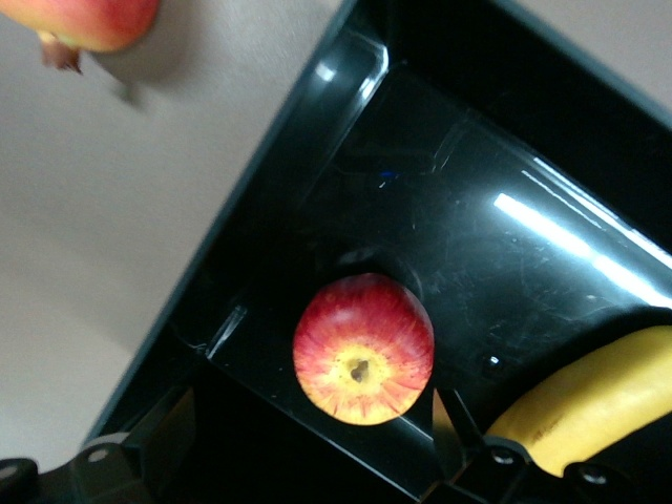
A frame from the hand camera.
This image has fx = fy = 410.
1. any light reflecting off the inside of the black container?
Yes, there are bright streaks of reflected light on it.
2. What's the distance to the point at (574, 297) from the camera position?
22.9 centimetres
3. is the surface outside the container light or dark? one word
Light
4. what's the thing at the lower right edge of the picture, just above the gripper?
It's a yellow fruit that looks like a banana, partly out of frame.
